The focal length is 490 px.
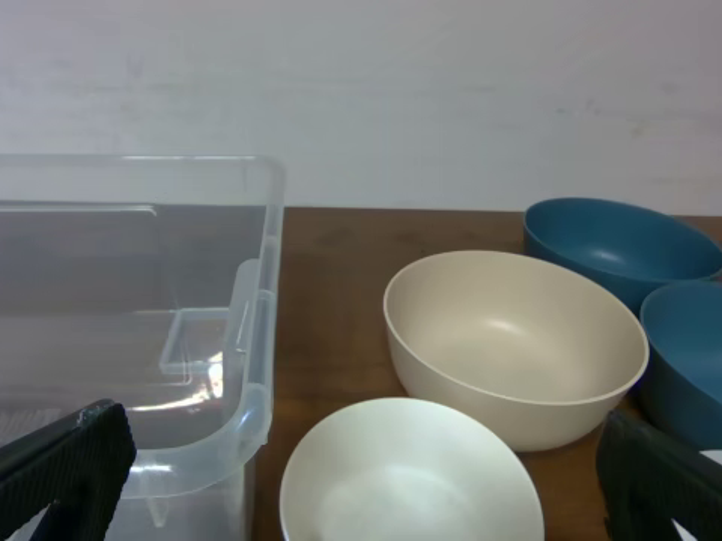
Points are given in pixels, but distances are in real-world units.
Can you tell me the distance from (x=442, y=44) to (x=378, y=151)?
0.134 metres

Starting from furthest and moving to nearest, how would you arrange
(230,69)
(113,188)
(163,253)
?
(230,69), (163,253), (113,188)

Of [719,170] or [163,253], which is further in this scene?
[719,170]

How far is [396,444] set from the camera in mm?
274

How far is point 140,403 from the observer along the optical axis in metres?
0.321

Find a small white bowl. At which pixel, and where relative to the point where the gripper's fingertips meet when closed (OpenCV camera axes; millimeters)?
[406,474], offset (27, 80, 178)

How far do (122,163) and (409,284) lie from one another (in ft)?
0.739

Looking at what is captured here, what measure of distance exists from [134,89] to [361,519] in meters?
0.486

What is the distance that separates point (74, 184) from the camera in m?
0.345

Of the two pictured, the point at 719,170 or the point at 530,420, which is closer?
the point at 530,420

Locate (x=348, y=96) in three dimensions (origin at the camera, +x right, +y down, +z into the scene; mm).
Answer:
(-14, -194, 542)

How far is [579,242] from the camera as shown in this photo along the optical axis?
51.4 cm

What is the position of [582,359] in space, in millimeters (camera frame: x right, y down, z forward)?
(162, 65, 356)

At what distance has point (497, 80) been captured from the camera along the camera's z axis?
545 mm

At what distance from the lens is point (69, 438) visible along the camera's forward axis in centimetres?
8.1

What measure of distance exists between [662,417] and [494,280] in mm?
148

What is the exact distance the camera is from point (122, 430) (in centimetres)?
9.8

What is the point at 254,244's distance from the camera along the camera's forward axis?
38.4cm
